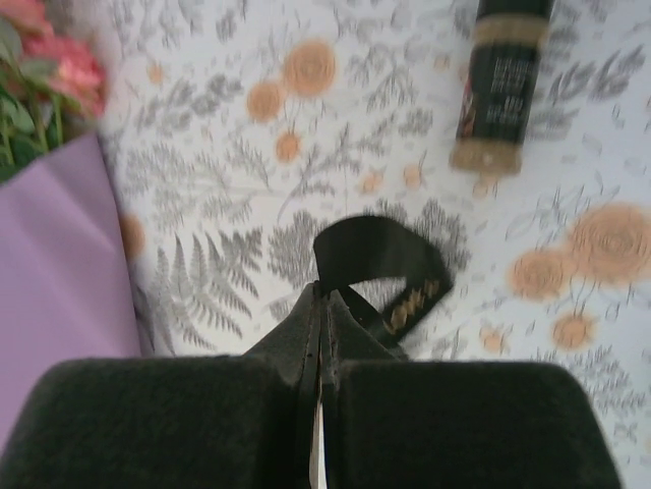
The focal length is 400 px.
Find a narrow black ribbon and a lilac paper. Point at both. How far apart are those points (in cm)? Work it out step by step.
Narrow black ribbon: pixel (362, 249), depth ≈ 27.5 cm
Lilac paper: pixel (66, 305), depth ≈ 34.2 cm
Offset across the image ≈ 25.4 cm
Depth offset = 34.2 − 27.5 = 6.7 cm
Total distance = √(offset across the image² + depth offset²) = √(25.4² + 6.7²) = 26.3 cm
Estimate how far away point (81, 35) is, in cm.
34.9
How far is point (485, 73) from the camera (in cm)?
20.9
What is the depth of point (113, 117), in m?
0.346
